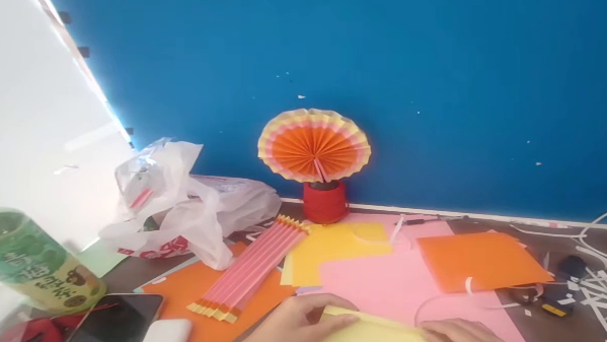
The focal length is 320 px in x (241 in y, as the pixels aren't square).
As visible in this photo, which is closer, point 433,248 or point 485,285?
point 485,285

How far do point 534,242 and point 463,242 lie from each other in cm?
12.0

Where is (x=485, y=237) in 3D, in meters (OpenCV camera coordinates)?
(0.286, 0.137, 0.465)

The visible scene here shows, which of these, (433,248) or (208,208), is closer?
(208,208)

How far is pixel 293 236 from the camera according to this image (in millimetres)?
483

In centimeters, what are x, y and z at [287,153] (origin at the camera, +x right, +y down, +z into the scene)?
(-1.9, -3.0, 44.1)

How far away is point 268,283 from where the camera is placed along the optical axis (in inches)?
16.23

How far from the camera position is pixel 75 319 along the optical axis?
0.38 m

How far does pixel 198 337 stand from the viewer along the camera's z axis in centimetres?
34.4

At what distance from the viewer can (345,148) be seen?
43.5 cm

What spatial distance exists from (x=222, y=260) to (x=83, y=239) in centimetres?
22.2

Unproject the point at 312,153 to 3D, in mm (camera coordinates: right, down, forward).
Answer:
(13, -29, 441)

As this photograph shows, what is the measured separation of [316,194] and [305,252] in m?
0.12

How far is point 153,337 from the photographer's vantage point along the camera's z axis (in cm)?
33.6

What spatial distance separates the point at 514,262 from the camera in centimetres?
40.6

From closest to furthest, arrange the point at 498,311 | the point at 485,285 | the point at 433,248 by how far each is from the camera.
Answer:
1. the point at 498,311
2. the point at 485,285
3. the point at 433,248

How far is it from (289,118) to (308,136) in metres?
0.04

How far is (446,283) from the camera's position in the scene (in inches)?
15.01

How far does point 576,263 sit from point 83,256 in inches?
28.06

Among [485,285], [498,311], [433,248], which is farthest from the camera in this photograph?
[433,248]

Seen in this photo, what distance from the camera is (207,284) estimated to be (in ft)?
1.35

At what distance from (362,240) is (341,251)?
0.04 meters
